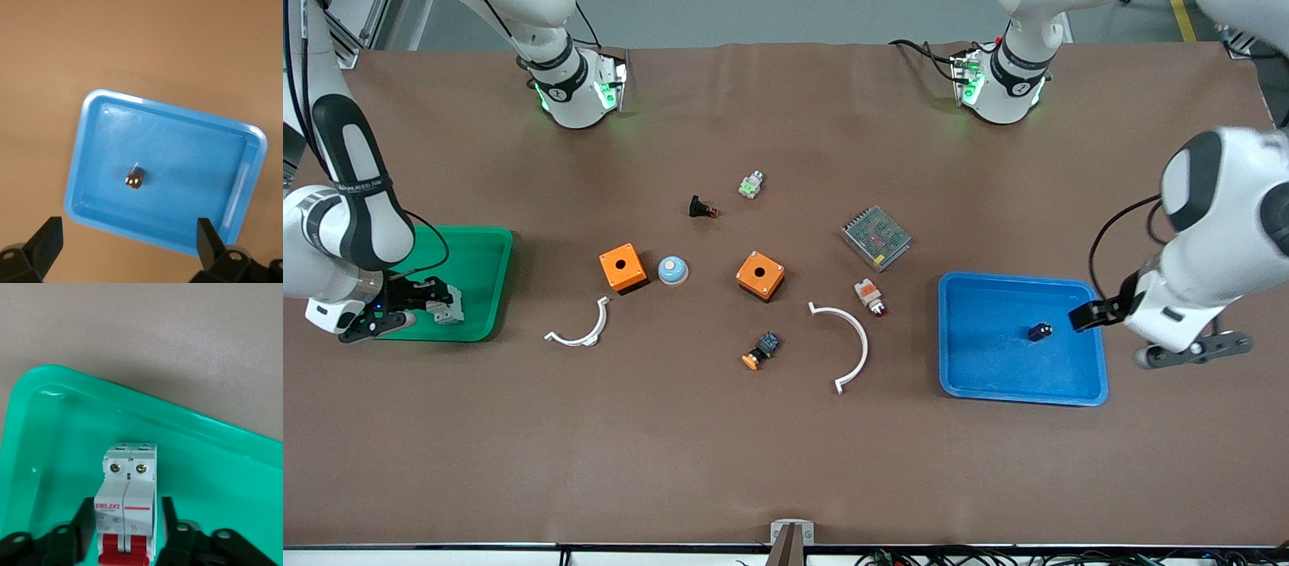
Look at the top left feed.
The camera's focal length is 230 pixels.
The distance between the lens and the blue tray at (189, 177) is 44.1 cm.
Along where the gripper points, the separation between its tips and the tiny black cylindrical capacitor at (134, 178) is 23.7 cm.
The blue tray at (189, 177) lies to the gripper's right.
